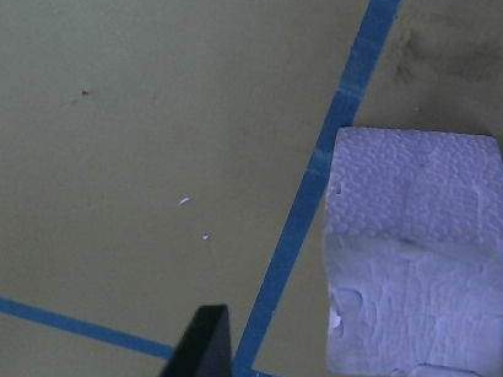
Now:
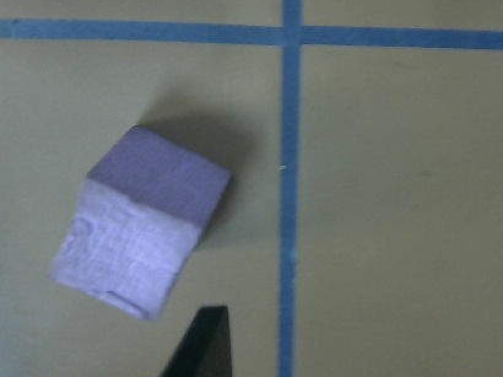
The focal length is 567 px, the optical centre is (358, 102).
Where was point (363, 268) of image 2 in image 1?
out of view
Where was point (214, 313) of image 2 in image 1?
on the gripper
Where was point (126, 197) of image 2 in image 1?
moved
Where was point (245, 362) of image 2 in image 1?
out of view
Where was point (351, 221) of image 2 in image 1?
out of view
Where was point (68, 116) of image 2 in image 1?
out of view
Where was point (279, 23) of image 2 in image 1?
out of view
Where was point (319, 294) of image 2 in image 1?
out of view
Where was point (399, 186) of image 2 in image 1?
out of view
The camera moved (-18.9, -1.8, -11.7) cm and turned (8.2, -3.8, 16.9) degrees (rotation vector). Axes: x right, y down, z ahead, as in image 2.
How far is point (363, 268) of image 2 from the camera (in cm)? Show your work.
Same point in image 1: out of view, so can't triangulate
Depth ≈ 33.9 cm
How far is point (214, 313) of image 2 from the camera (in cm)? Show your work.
Same point in image 1: it moves with the camera, so can't triangulate
Depth ≈ 13.8 cm
